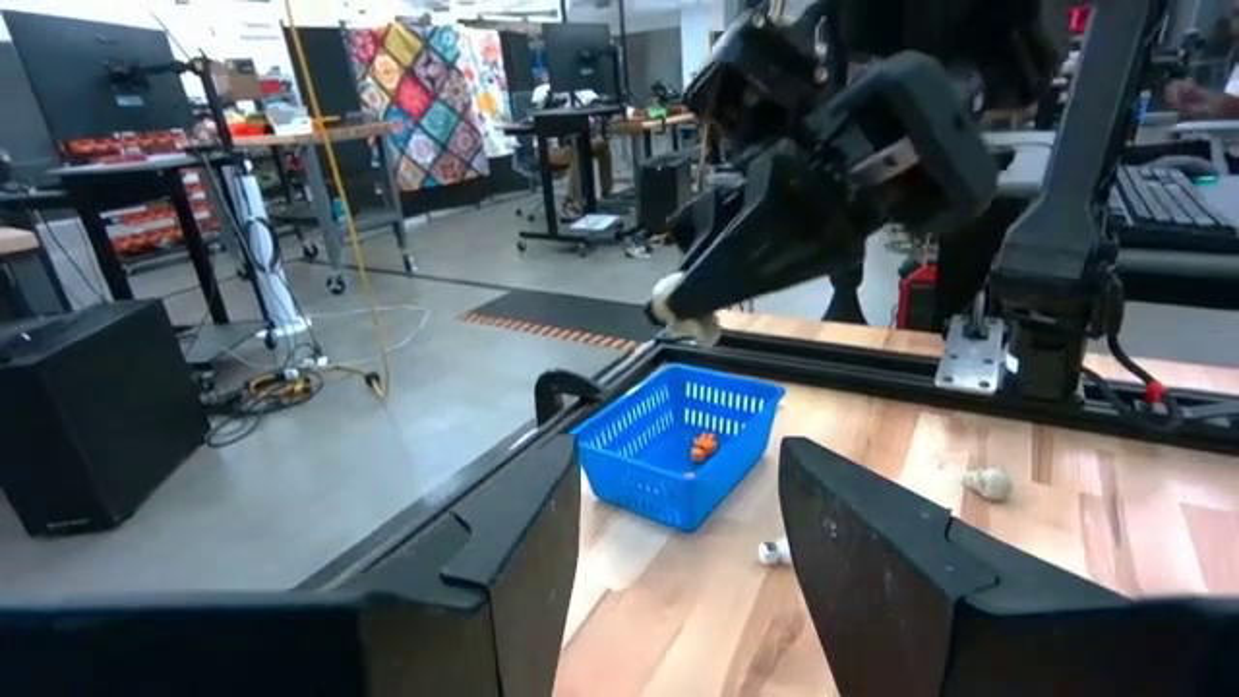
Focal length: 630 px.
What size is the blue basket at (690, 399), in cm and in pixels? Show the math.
Physical size ≈ 12.7 cm
Opposite edges: (599, 414), (752, 465)
Size in the image = √((752 − 599)² + (465 − 414)²) = 161 px
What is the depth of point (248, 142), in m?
3.381
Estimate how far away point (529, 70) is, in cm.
558.1
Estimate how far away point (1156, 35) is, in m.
0.434
